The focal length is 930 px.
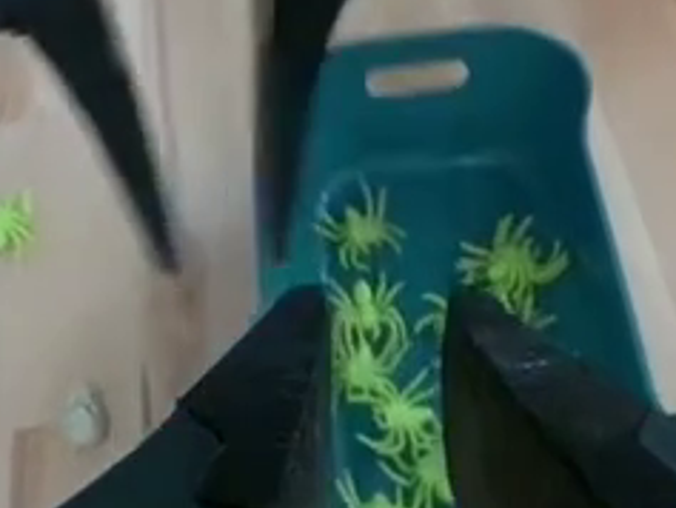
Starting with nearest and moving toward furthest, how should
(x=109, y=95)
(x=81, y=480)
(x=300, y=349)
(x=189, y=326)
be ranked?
(x=300, y=349)
(x=109, y=95)
(x=81, y=480)
(x=189, y=326)

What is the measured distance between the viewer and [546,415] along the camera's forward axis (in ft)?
0.248

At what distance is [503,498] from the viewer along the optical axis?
8.5 centimetres

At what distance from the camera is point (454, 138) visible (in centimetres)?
32.3

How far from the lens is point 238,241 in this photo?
332mm

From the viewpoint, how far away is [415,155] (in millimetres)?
329

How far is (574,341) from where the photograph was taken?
293mm

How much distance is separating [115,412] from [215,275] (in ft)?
0.187

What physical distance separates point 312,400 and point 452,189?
0.252 meters

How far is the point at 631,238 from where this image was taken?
31.8 centimetres

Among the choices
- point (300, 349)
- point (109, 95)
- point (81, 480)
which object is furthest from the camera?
point (81, 480)

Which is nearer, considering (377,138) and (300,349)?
(300,349)

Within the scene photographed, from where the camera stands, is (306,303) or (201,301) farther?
(201,301)

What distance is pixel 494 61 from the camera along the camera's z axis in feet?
0.980

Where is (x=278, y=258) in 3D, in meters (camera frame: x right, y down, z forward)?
(-0.015, 0.001, 0.226)

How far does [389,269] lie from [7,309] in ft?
0.443

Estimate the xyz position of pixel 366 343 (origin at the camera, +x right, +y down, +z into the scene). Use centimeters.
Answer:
(0.9, 2.8, 29.9)

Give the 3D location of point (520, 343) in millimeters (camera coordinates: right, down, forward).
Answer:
(18, 9, 91)

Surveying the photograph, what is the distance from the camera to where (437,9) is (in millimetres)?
376

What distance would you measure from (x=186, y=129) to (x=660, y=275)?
180 millimetres

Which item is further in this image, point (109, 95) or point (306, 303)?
point (109, 95)

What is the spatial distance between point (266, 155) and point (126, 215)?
0.137 meters
